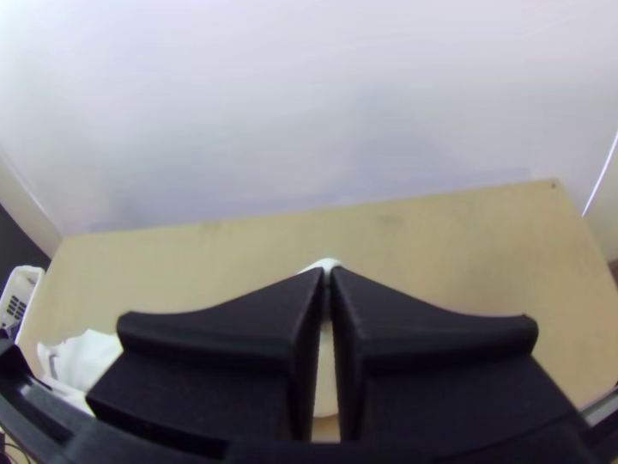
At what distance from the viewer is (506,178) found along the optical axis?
0.520m

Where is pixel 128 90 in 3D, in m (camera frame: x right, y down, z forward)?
(-0.359, -0.259, 0.446)

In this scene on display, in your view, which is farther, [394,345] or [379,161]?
[379,161]

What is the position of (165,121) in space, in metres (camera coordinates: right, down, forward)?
(-0.286, -0.206, 0.500)

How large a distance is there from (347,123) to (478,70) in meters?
0.246

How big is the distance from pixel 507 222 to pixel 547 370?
22.1cm

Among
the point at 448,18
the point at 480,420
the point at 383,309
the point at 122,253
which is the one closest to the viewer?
the point at 480,420

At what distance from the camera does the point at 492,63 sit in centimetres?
34.7

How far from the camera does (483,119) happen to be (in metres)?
0.431

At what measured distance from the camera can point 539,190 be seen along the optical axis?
14.43 inches

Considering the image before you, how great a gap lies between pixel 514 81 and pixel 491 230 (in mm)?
268

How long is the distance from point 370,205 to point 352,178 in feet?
0.445

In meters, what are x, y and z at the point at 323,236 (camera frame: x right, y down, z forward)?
(0.021, 0.007, 0.437)

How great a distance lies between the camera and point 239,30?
0.362 meters

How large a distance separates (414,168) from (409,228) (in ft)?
0.600

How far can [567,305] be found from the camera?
25.1 centimetres

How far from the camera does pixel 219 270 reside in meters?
0.447

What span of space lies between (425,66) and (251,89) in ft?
0.934

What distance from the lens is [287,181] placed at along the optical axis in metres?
0.590

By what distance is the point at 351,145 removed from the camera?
0.510 meters

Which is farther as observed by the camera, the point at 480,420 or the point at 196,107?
the point at 196,107

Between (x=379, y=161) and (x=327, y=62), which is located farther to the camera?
(x=379, y=161)

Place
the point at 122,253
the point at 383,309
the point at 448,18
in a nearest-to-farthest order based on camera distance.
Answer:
the point at 383,309 → the point at 448,18 → the point at 122,253
